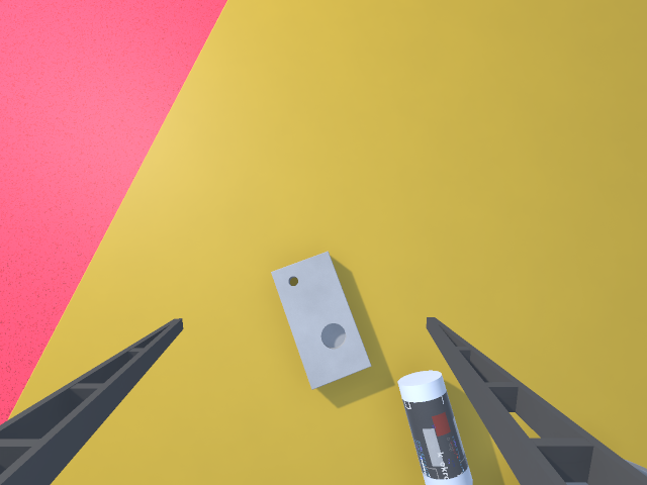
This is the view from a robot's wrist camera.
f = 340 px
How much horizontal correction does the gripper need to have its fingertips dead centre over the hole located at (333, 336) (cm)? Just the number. 4
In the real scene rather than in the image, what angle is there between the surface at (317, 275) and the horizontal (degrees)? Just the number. 0
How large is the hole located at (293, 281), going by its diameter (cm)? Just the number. 1
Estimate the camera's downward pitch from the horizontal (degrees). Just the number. 81
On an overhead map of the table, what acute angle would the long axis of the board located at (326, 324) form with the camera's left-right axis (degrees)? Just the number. 70
